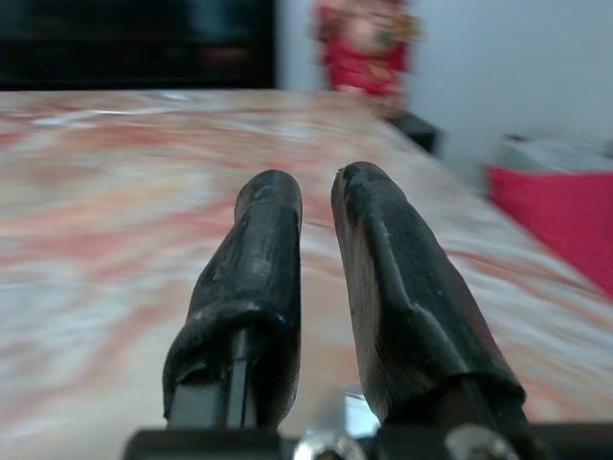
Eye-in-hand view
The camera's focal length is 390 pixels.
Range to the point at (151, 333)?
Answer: 232 mm
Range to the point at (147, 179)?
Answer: 403 mm
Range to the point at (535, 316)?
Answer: 263 mm
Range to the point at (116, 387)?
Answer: 201 mm
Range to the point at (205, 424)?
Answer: 61 mm
